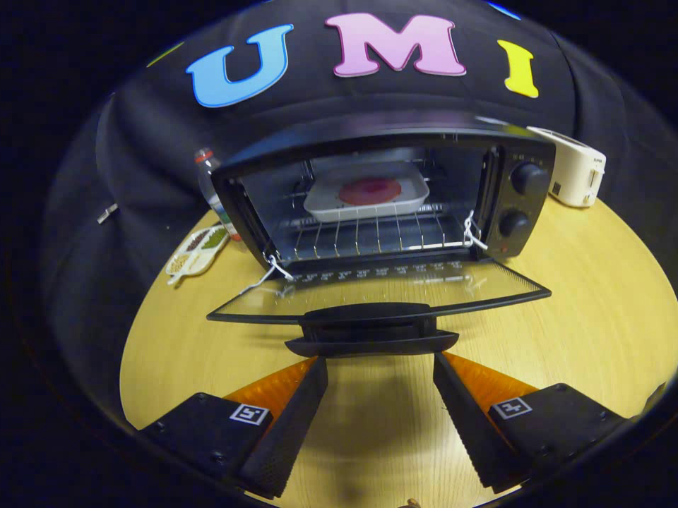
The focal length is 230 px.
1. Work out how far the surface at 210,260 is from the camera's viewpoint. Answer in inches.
about 17.0 in
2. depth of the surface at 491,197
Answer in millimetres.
about 181 mm
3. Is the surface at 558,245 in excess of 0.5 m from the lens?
no
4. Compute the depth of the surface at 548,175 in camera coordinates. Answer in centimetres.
about 13.3 cm
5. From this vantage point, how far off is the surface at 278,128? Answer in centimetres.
about 52.9 cm
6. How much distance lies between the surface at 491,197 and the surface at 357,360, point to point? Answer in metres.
about 0.238 m
